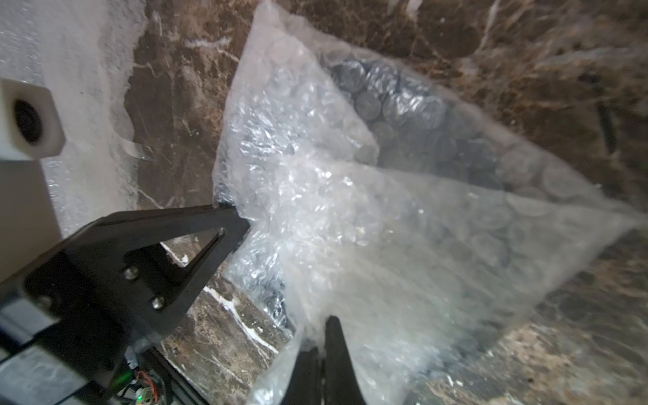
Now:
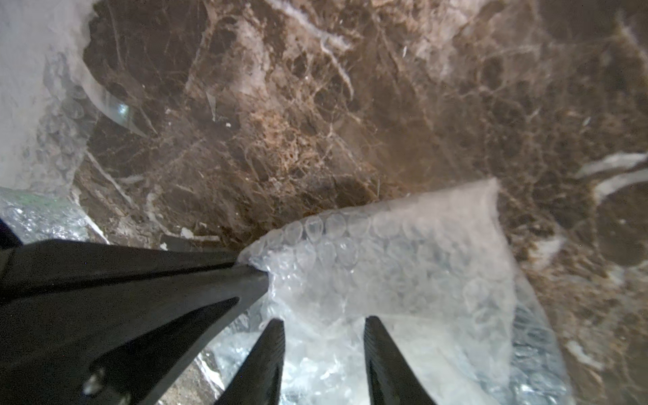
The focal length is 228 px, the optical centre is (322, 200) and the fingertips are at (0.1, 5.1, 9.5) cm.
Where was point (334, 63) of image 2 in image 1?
[227, 55]
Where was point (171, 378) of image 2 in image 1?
[190, 293]
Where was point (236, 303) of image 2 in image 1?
[223, 236]
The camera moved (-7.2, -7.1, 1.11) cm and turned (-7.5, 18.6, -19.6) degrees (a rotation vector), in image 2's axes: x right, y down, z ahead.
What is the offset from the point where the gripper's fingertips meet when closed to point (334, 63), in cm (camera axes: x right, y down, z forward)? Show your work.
Match in image 1: (227, 55)
Lens distortion: small
With the camera's turn undone = (227, 55) rotated by (7.5, -18.6, 19.6) degrees = (190, -72)
Parallax in x = 190 - 334 = -144 px
Pixels from centre = 190 - 322 = -132 px
Depth = (focal length × move right - pixels from centre × move ahead) / parallax = (228 × (-7.2) - (-132) × 1.11) / (-144) = (-1641.6 - (-146.52)) / (-144) = -1495.08 / (-144) = 10.4 cm
Right of the camera ≈ 0.5 cm
Down from the camera ≈ -5.9 cm
From the fingertips = (right, down, depth) - fingertips = (0.5, -5.9, 10.4) - (0.1, 5.1, 9.5) = (0.4, -11.0, 0.9) cm
Is that point where the fingertips would close? no
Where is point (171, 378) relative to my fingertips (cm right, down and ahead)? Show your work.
Match in image 1: (190, 293)
Lens distortion: small
With the camera's turn undone = (190, 293) rotated by (7.5, -18.6, 19.6) degrees = (43, 207)
Parallax in y = 207 - 378 = -171 px
Pixels from centre = 207 - 200 = 7 px
Depth = (focal length × move down - pixels from centre × move ahead) / parallax = (228 × (-7.1) - 7 × 1.11) / (-171) = (-1618.8 - 7.77) / (-171) = -1626.57 / (-171) = 9.5 cm
Right of the camera ≈ -6.3 cm
Down from the camera ≈ 6.9 cm
From the fingertips = (right, down, depth) - fingertips = (-6.3, 6.9, 9.5) - (0.1, 5.1, 9.5) = (-6.4, 1.8, 0.0) cm
Is that point where the fingertips would close? no
